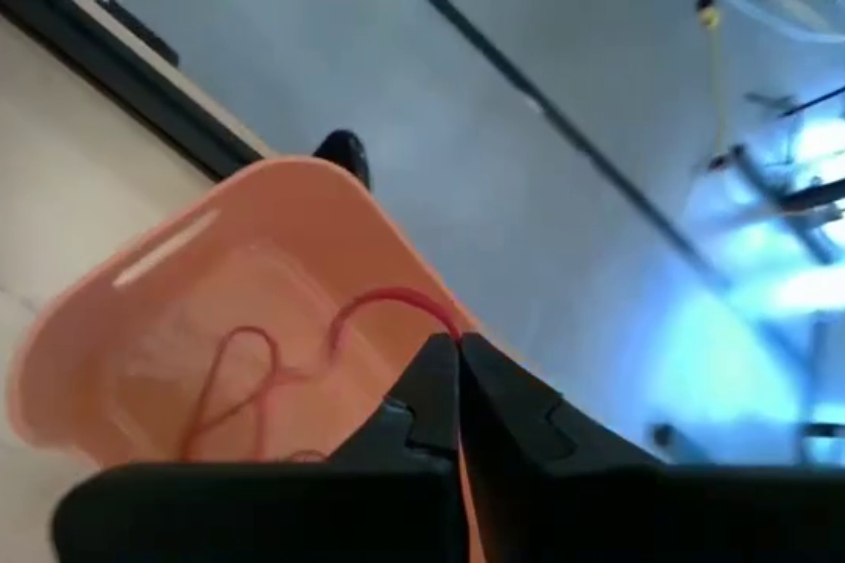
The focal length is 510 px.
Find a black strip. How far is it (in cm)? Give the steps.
Location: (179, 114)
Endpoints: (109, 96), (140, 57)
Size in pixels = √((140 - 109)² + (96 - 57)²) = 50 px
Physical size ≈ 2.5 cm
Depth = focal length × physical size / size in pixels = 510 × 2.5 / 50 = 25.5 cm
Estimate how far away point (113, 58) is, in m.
0.244
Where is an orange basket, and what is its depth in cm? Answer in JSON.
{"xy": [287, 243], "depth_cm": 26.4}
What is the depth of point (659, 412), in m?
1.664
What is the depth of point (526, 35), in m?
1.725
